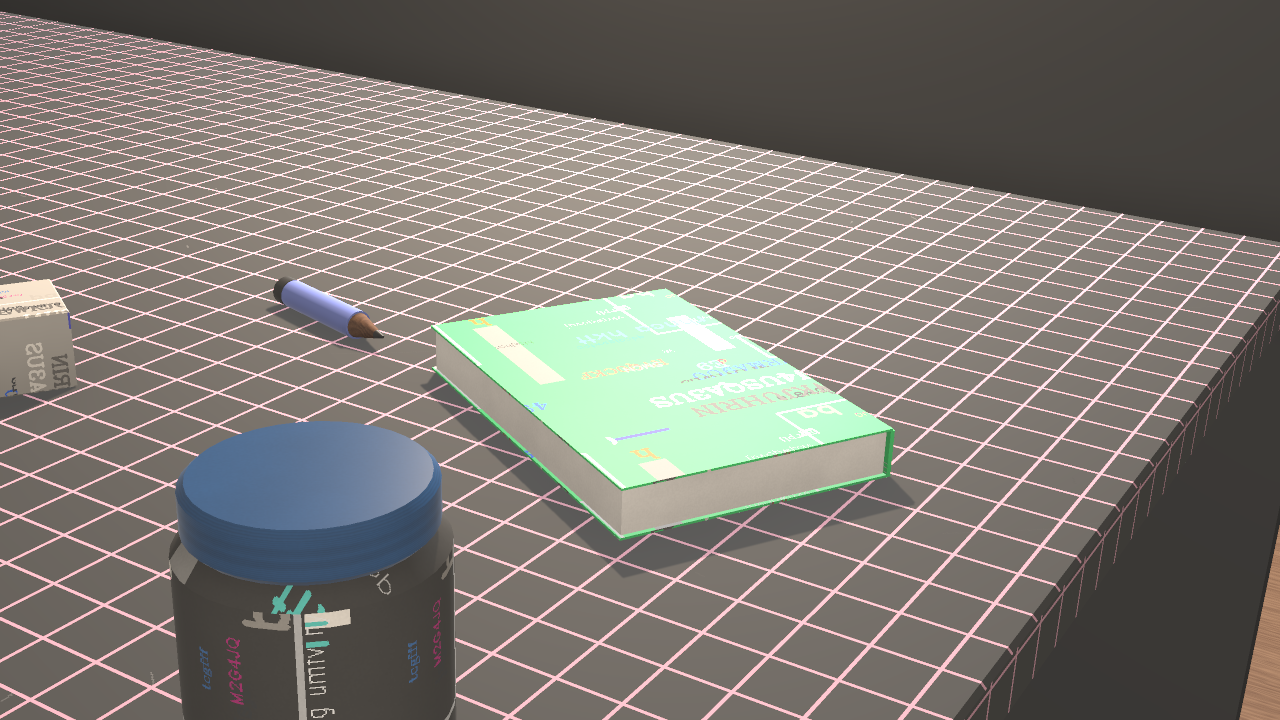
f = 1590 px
how far past the marker at (325, 309) is the spot at (1111, 49), depth-wise
Roughly 210 mm.
Depth reading at the jar at (314, 578)?
Roughly 378 mm.
How far is the spot at (1111, 49) to the jar at (314, 578)?
Roughly 750 mm.
Work out how far the book at (658, 410) is from the camera's viewpoint.
Roughly 648 mm.
I'd like the distance from the camera to the spot at (1059, 233).
Roughly 967 mm.
Please tell me the depth of the spot at (543, 401) as seen from the camera.
Roughly 653 mm.
What is the distance between the spot at (1098, 46) and the book at (658, 410), measured point to point?
Roughly 488 mm.
